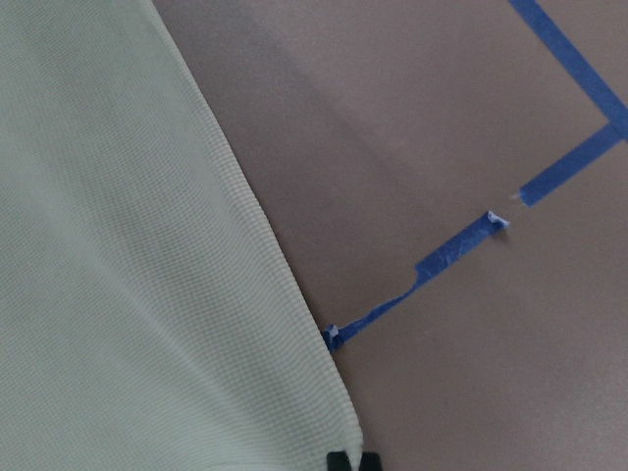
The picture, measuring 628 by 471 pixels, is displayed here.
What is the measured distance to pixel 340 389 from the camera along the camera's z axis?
17.7 centimetres

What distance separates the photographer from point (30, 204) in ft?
0.772

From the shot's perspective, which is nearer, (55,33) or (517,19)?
(517,19)

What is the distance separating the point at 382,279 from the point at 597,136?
12.1 centimetres

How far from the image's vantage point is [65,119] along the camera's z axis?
0.235m

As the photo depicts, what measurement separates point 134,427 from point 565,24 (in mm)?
285

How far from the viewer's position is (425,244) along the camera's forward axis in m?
0.218

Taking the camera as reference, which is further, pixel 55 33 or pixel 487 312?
pixel 55 33

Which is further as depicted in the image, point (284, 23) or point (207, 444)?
point (284, 23)

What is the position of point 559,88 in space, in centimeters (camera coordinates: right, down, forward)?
(11.6, -6.9, 21.6)

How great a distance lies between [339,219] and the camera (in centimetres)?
22.3

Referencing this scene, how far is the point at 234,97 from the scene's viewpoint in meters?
0.233

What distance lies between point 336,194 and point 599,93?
0.133 meters

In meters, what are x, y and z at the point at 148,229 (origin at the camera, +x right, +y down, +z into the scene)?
(-0.080, -0.002, 0.217)

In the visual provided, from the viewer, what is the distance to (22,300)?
0.774ft

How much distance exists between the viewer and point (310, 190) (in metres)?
0.226

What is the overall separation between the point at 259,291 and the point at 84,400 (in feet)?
0.366

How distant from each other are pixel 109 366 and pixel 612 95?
275 millimetres

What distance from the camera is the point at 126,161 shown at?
0.225m

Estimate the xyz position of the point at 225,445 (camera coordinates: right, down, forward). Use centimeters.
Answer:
(-4.1, 9.6, 20.6)

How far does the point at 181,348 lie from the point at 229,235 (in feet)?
0.183
